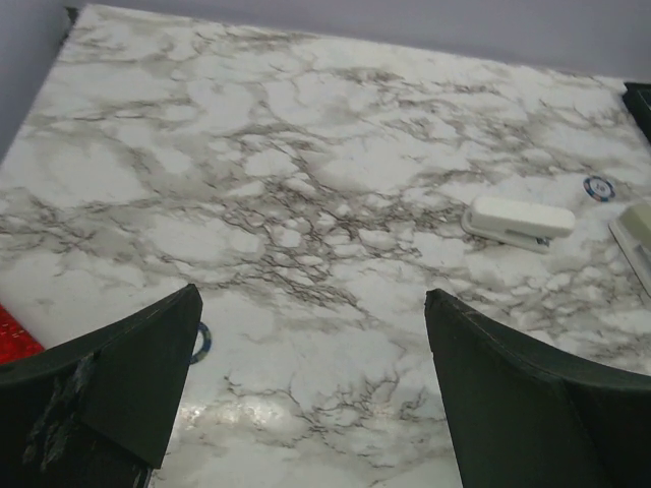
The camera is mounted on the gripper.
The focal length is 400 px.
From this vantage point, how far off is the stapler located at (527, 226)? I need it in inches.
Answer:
Depth: 15.9 in.
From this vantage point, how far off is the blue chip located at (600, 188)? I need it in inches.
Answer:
Depth: 19.6 in.
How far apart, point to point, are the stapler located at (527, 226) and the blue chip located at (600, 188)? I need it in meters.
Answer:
0.179 m or so.
